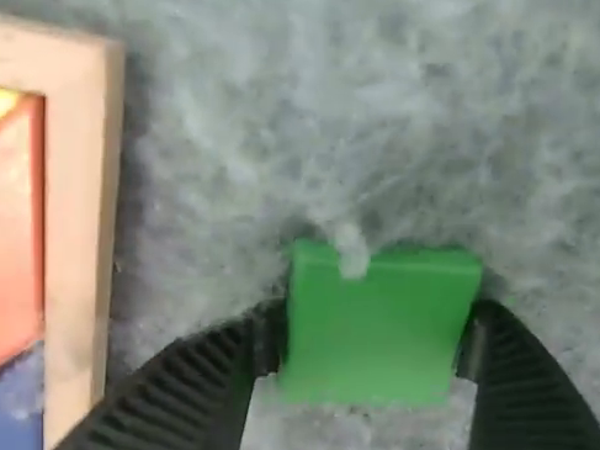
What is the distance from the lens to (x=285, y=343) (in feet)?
0.380

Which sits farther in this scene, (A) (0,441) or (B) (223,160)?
(A) (0,441)

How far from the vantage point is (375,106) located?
0.325 ft

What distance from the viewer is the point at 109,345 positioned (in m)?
0.124

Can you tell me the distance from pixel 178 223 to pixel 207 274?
12mm

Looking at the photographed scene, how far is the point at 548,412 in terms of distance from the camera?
3.45 inches

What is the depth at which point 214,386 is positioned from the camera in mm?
96

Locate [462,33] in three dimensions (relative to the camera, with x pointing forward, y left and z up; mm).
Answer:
(93, -28, 32)

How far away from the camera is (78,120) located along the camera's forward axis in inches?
3.70

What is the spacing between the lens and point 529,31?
0.092 meters

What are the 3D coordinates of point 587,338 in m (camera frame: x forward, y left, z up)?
(0.117, -0.061, -0.024)

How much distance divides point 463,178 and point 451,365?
0.039m

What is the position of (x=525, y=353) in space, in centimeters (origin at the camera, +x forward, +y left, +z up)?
(10.1, -4.1, -2.3)

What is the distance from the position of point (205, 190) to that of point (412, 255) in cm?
4.2

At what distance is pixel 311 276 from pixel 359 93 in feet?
0.116

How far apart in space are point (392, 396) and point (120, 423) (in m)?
0.056

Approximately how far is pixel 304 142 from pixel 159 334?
0.054 m

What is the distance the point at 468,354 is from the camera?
0.108 metres

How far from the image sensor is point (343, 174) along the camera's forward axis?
10.5 cm

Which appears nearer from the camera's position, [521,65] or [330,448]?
[521,65]

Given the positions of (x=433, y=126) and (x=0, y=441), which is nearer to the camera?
(x=433, y=126)
